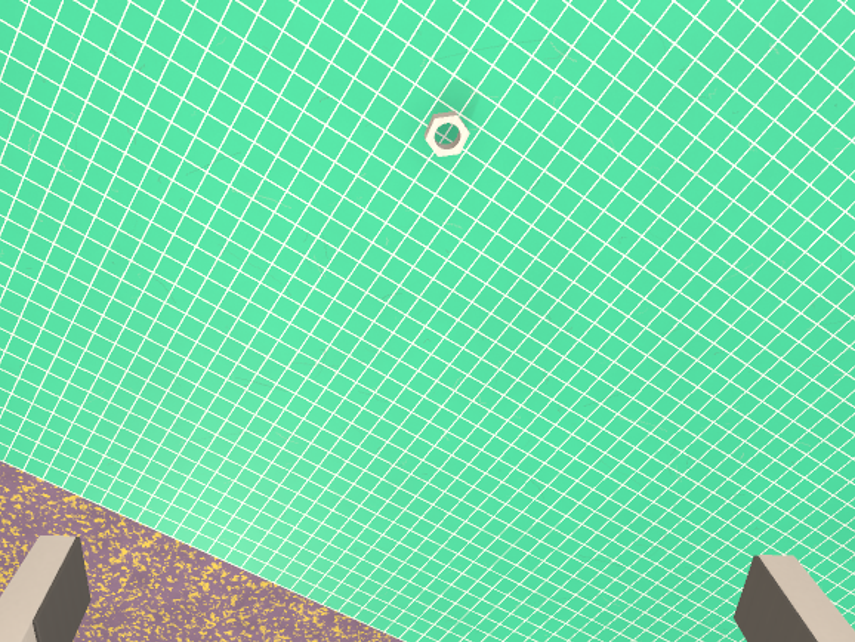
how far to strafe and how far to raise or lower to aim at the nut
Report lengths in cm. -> right 2.2; up 3.0
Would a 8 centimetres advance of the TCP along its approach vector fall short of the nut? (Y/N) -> Y
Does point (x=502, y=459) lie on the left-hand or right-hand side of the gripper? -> right
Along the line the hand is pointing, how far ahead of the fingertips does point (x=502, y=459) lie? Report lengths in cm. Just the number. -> 18.7
